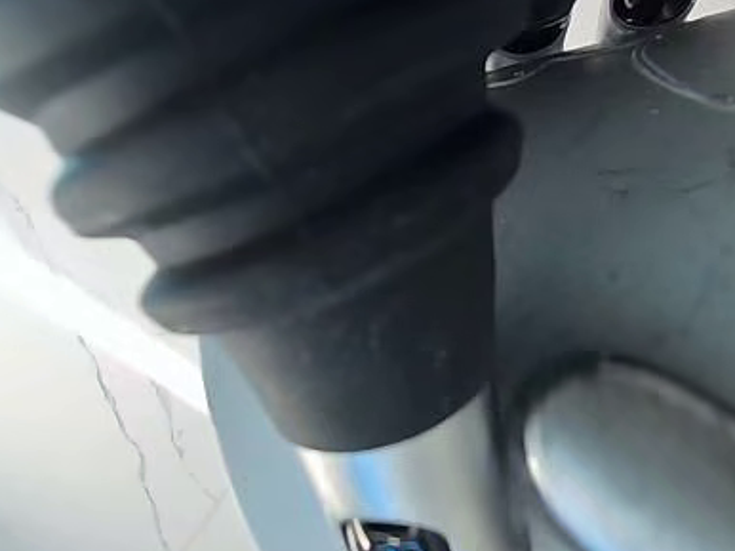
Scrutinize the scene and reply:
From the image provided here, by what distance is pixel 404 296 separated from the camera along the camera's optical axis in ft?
0.200

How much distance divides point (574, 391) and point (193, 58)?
63 mm

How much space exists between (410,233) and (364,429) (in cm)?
2.5

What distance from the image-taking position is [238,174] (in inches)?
2.12

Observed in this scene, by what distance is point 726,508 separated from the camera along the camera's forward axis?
74 mm

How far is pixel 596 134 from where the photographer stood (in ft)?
0.288

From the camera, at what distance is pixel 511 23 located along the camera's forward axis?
0.201 ft

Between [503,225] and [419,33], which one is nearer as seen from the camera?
[419,33]

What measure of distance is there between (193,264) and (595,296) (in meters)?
0.055

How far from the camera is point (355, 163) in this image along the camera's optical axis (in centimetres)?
5.6

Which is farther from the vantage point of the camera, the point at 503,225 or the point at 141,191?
the point at 503,225

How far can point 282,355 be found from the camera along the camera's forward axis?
0.064 metres

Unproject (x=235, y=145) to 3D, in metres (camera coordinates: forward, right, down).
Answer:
(0.053, -0.012, -0.012)

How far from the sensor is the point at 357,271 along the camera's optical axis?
5.8 cm

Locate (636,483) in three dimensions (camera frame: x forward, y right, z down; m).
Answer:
(0.076, 0.035, 0.027)

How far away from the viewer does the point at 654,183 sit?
0.084 meters

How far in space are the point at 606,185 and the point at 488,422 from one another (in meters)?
0.039

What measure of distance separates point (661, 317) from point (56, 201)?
7.7 cm

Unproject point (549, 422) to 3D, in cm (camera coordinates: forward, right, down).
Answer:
(7.9, 2.5, 2.0)

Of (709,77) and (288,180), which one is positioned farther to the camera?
(709,77)
